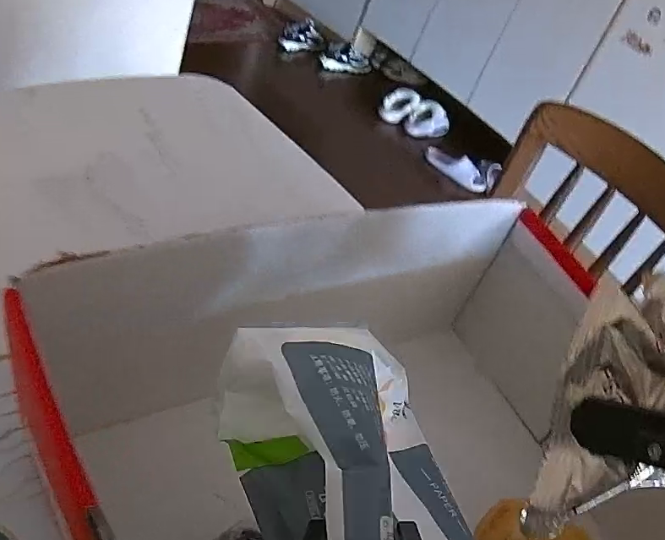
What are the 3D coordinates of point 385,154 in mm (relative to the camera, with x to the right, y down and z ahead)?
(183, -412, 2210)

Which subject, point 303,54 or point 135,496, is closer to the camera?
point 135,496

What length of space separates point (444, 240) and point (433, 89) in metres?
2.340

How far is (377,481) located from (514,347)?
273mm

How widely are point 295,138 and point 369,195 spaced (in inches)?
13.67

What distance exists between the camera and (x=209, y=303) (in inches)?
10.89

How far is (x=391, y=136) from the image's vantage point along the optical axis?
7.587 feet

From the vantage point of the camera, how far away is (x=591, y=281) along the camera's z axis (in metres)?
0.323

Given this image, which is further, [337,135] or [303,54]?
[303,54]

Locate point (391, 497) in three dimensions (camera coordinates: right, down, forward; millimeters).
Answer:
(13, 51, 136)

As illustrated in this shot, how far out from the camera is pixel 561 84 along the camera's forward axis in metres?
1.926

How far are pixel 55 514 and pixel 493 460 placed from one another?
0.800 feet

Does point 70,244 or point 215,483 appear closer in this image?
point 215,483

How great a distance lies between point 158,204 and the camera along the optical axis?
0.435 metres

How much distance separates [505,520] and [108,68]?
1.234 meters

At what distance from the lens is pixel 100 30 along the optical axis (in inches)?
45.59

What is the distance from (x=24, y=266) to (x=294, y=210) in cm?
20.1

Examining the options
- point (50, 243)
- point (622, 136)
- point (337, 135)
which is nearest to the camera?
point (50, 243)

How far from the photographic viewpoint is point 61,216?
399 millimetres

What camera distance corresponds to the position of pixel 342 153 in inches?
83.55

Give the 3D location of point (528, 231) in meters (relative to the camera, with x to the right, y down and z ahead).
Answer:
(0.113, -0.024, 0.357)

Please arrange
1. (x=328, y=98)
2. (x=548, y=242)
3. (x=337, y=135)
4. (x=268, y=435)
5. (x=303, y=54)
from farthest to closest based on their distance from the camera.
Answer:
(x=303, y=54)
(x=328, y=98)
(x=337, y=135)
(x=548, y=242)
(x=268, y=435)

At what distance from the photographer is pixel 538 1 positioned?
1909 millimetres
